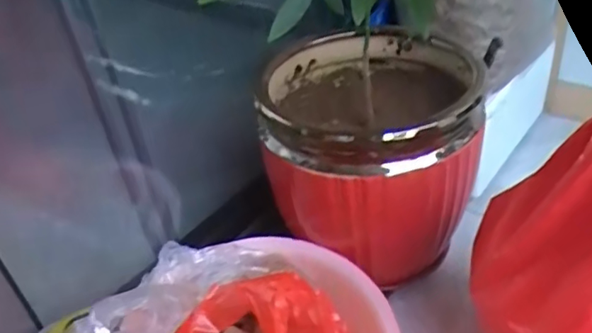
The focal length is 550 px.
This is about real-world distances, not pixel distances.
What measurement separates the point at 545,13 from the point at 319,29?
386 mm

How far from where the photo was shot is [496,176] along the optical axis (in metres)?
1.058

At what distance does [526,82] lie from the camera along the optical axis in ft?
3.345

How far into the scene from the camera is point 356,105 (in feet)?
2.952

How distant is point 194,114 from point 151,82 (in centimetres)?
16.6

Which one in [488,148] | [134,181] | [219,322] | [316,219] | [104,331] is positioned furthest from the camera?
[488,148]

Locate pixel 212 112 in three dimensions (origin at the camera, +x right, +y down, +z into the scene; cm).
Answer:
(-15.3, -10.0, 101.6)

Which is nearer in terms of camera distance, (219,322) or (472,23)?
(219,322)

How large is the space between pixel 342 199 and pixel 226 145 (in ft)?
1.633

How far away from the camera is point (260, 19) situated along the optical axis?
932 millimetres

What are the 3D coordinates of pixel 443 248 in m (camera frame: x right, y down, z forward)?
(0.224, 0.124, 0.839)

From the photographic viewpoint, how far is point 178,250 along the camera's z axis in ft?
2.585

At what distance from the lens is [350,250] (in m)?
0.790

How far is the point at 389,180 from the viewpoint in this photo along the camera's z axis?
2.204 ft

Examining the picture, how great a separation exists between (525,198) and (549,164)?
0.158ft

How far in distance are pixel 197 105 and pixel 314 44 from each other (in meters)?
0.253

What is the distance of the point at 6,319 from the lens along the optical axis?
658 millimetres

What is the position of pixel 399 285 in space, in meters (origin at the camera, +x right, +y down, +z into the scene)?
(0.159, 0.183, 0.855)

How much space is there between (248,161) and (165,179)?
0.618 feet

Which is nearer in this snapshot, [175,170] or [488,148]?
[488,148]

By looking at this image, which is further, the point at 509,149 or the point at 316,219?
the point at 509,149

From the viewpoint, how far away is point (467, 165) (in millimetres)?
735

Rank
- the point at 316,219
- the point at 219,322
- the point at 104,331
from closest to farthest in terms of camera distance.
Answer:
the point at 104,331, the point at 219,322, the point at 316,219
